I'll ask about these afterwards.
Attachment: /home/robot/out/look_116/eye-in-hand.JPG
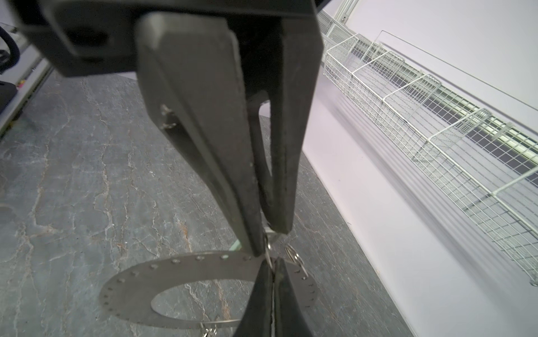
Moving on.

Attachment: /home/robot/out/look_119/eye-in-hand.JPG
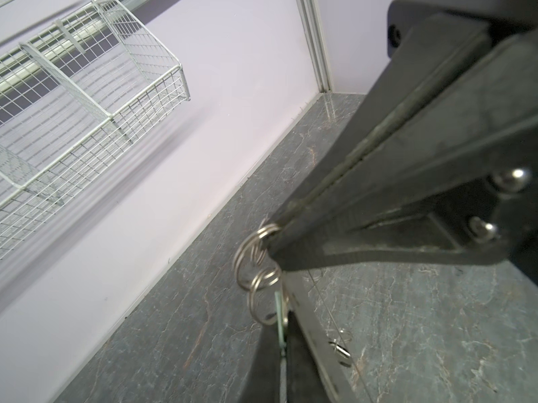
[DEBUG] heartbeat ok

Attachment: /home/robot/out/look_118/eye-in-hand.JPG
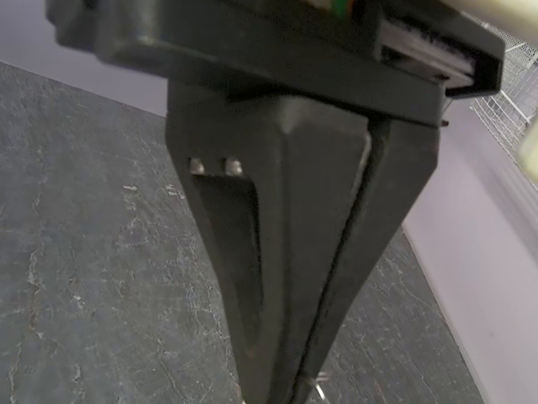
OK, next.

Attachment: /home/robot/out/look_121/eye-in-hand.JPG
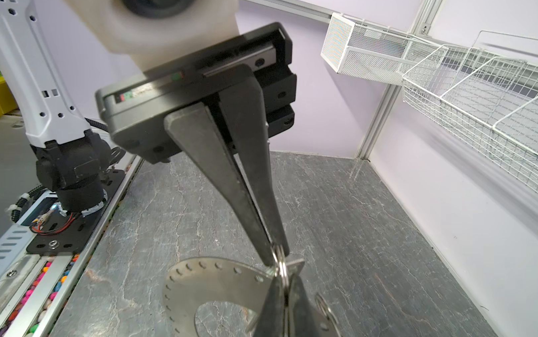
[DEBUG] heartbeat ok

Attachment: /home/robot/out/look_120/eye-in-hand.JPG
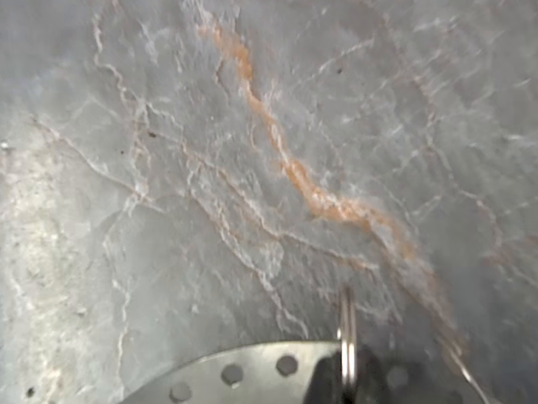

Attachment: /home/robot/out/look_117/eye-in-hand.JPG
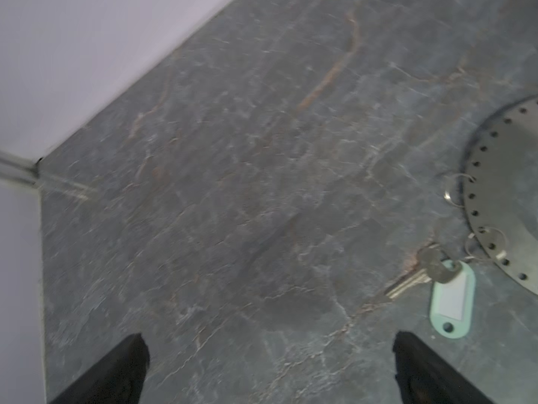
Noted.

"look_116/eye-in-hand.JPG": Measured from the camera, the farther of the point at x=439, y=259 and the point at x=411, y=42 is the point at x=411, y=42.
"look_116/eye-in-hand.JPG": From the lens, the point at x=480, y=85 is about 15.0 in away.
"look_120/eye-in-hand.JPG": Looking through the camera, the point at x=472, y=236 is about 6.2 in away.
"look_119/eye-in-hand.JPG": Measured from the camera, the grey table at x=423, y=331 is 11.0 in away.
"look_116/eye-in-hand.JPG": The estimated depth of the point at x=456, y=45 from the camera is 16.6 in.
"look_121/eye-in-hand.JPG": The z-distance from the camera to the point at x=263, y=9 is 22.8 in.
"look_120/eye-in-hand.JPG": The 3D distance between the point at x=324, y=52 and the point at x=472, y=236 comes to 3.0 in.
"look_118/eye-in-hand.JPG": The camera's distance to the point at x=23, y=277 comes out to 16.6 in.
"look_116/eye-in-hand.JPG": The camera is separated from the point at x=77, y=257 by 9.6 in.
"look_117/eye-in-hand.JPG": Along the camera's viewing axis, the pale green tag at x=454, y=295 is 7.0 in out.
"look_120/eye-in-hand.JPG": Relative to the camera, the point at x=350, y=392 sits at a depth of 3.9 in.
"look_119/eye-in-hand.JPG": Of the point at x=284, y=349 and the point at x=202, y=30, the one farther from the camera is the point at x=202, y=30.
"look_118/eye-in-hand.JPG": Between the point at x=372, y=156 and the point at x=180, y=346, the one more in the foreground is the point at x=372, y=156.
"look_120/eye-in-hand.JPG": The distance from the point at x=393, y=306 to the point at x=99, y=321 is 3.5 in.
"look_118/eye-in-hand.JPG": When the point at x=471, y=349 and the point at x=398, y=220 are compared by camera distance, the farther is the point at x=471, y=349.
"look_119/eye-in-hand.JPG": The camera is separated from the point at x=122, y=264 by 19.7 in.
